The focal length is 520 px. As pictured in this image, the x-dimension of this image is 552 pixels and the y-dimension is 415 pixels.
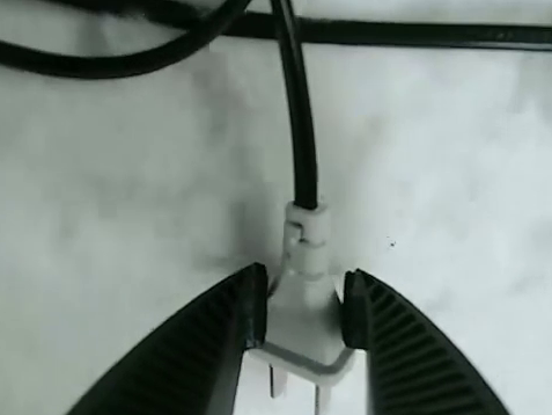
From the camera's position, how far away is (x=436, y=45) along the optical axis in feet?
0.364

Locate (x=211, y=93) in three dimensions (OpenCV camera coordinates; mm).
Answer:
(-14, -25, 116)

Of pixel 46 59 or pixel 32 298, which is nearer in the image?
pixel 46 59

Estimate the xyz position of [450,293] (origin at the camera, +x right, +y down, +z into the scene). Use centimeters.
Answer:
(4.4, 2.2, 13.2)

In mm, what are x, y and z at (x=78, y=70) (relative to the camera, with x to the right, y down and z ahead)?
(-40, -28, 109)

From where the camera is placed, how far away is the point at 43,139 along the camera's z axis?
0.119m

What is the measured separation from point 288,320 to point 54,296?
0.188 feet

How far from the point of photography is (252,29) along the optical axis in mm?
111

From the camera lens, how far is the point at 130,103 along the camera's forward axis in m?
0.116

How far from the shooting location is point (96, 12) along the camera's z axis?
0.356 ft

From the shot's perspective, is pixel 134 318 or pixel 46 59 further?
pixel 134 318

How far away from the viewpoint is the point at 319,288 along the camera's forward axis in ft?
0.390

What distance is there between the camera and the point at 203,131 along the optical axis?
118 millimetres

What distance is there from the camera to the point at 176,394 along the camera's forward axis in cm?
8.9

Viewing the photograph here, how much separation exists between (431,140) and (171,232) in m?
0.064

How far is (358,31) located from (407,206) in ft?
0.137

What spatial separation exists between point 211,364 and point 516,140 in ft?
0.275

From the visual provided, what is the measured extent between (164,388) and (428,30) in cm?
8.7

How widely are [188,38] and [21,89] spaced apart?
0.125 feet

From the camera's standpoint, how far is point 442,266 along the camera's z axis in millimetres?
129
